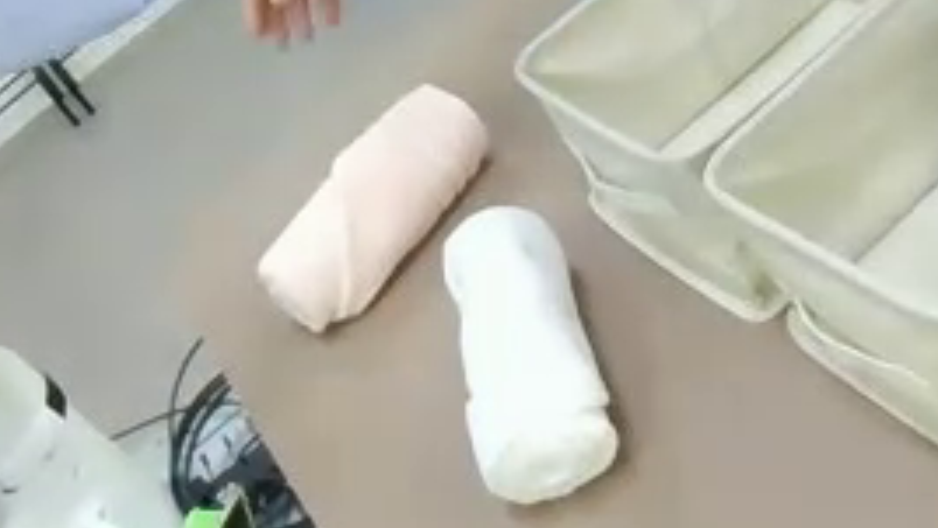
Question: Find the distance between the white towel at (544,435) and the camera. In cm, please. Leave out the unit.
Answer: 71.7

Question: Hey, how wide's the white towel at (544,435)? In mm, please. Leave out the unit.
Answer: 75

